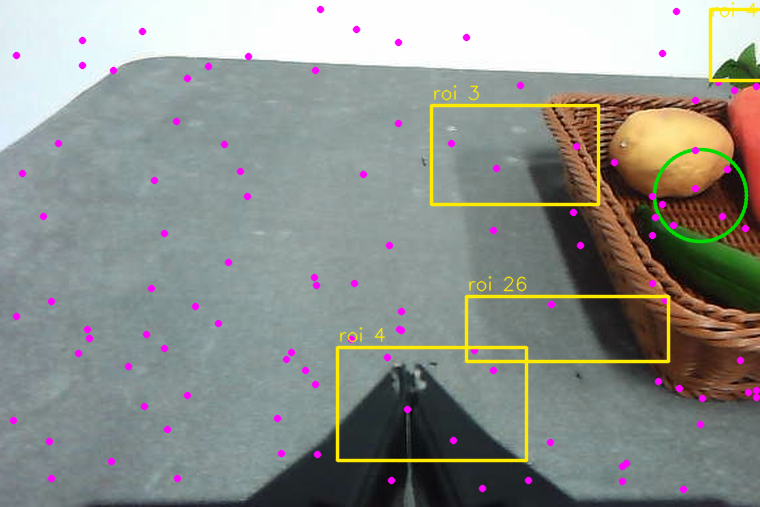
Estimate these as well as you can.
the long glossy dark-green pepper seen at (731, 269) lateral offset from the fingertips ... Right: 16.9 cm.
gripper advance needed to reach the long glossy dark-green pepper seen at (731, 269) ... 18.2 cm.
